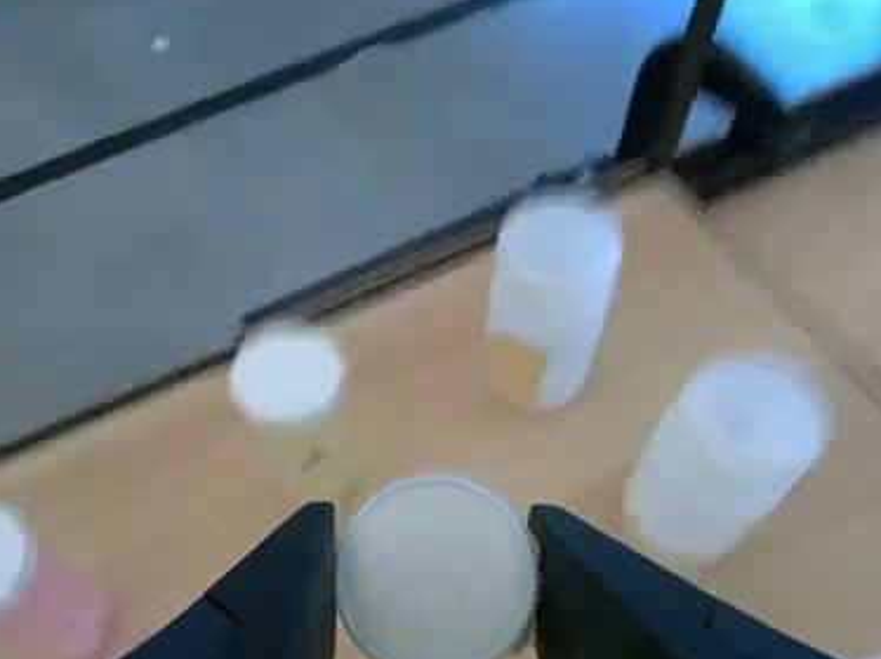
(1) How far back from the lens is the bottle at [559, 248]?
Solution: 19.4 cm
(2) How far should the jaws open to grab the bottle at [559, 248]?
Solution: 3.2 cm
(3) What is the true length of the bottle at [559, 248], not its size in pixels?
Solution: 6.6 cm
